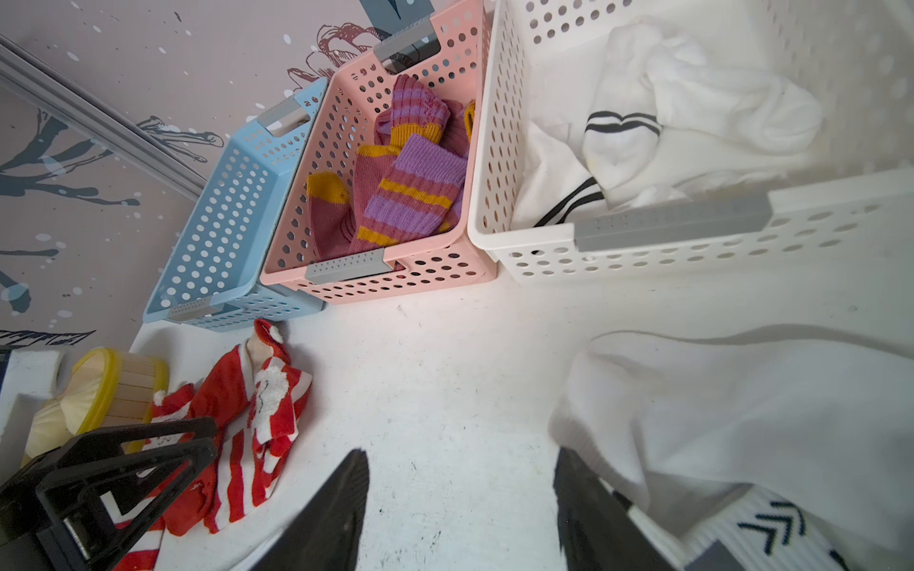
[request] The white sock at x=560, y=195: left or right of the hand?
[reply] For the white sock at x=560, y=195, it's right.
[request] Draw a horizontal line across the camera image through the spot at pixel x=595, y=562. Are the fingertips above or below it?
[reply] The fingertips appear above the spot at pixel x=595, y=562 in the camera image.
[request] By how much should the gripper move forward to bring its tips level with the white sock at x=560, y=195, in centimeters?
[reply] Something like 20.1 centimeters.
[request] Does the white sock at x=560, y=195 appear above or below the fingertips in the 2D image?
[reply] In the 2D image, the white sock at x=560, y=195 is above the fingertips.
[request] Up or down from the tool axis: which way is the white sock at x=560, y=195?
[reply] It's up.
